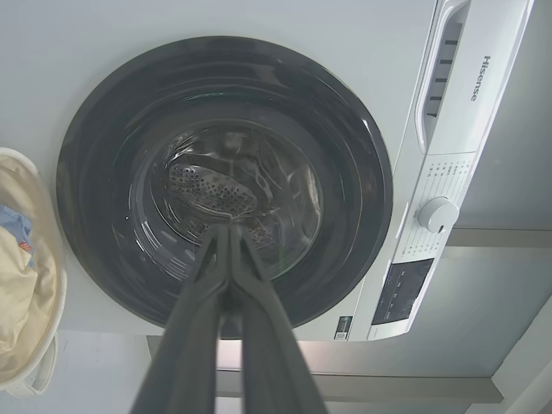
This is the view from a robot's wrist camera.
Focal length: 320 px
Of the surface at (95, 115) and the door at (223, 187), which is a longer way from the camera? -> the door at (223, 187)
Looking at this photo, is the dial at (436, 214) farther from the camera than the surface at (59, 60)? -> yes
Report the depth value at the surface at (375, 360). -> 222.9 cm
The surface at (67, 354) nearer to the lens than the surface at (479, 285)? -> yes
